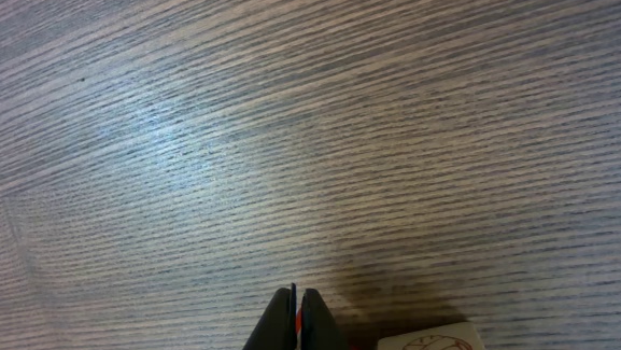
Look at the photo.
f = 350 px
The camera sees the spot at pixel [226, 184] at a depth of 12 centimeters.
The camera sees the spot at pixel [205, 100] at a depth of 11 centimeters.
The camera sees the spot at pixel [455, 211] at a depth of 10 centimeters.
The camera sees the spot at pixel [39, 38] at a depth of 12 centimeters.
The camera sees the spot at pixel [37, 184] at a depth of 13 centimeters.
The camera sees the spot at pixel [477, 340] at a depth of 10 centimeters.
